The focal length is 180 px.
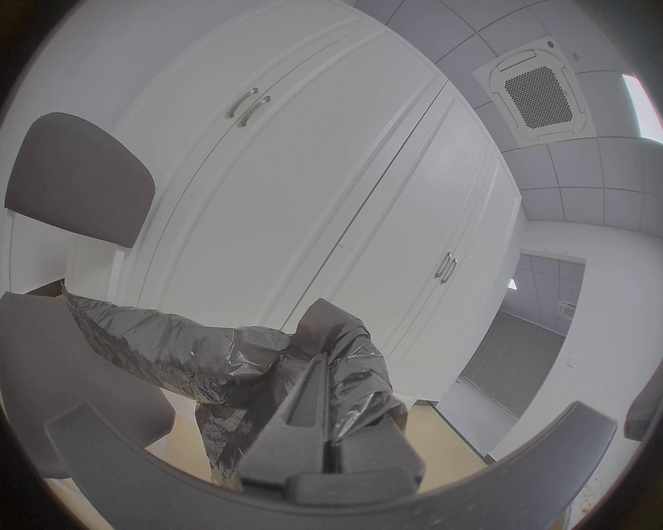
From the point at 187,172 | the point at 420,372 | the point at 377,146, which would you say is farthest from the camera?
the point at 420,372

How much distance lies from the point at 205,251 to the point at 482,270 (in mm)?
1031

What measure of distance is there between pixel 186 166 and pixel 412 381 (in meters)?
1.10

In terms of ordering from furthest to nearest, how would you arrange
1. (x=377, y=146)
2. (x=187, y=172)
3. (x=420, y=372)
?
(x=420, y=372)
(x=377, y=146)
(x=187, y=172)

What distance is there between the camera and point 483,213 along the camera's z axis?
0.60m

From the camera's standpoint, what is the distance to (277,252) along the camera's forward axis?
16.97 inches

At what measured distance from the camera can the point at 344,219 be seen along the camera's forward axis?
18.07 inches

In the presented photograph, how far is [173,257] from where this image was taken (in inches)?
14.23

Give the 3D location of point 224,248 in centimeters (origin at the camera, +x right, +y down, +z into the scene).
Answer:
(-25.9, -4.2, 39.5)

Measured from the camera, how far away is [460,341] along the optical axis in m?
0.69

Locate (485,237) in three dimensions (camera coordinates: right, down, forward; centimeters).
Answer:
(68.1, -12.7, 63.1)

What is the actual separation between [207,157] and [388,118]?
0.52 metres

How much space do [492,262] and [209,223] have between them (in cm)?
111.4

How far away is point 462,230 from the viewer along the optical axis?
0.58 m

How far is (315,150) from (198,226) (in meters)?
0.34

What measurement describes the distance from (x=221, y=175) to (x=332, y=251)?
33.9 cm

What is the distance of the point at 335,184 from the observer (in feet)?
1.43

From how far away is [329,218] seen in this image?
44.9 cm

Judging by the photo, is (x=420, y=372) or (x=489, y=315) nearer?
(x=420, y=372)

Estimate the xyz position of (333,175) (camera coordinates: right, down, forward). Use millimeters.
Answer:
(6, -232, 430)

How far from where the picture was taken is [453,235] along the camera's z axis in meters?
0.57

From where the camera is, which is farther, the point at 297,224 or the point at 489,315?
the point at 489,315
